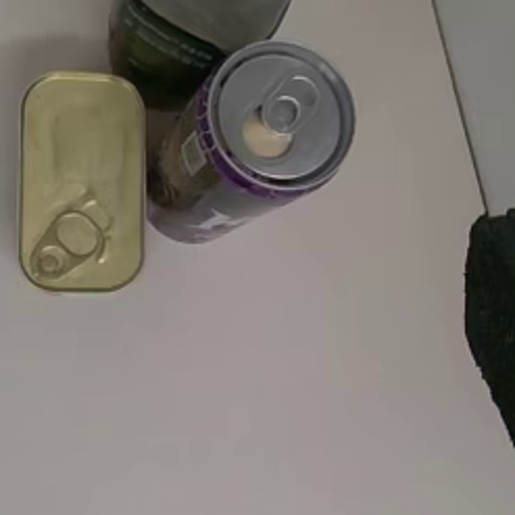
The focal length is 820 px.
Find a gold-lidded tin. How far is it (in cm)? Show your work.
Position in the image: (82, 126)
Edge pixels: (81, 74), (81, 290)
Span in pixels = 290 - 74 = 216 px
Real span: about 9.8 cm
Depth = focal length * real span / span in pixels = 820 * 9.8 / 216 = 37.2 cm
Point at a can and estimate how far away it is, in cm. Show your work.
Position in the image: (261, 136)
Edge pixels: (195, 98), (295, 198)
Span in pixels = sqrt((295 - 195)^2 + (198 - 98)^2) = 141 px
Real span: about 4.9 cm
Depth = focal length * real span / span in pixels = 820 * 4.9 / 141 = 28.5 cm
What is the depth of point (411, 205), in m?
0.463
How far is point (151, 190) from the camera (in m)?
0.400
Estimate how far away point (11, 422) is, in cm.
38.4
